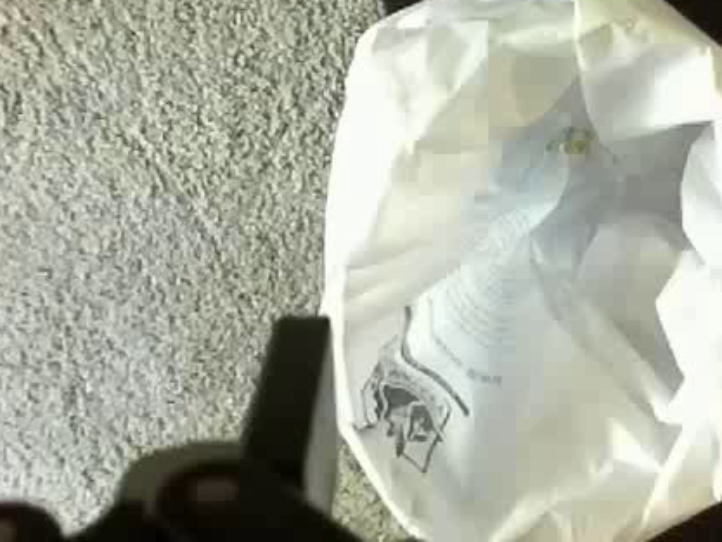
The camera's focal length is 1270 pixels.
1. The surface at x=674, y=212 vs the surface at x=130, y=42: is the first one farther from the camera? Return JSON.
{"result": false}
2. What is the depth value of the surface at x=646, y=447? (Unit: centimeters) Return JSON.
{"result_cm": 57.0}
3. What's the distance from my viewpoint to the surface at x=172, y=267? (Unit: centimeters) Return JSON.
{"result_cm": 142.7}
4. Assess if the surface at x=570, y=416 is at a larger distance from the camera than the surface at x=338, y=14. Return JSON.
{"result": false}
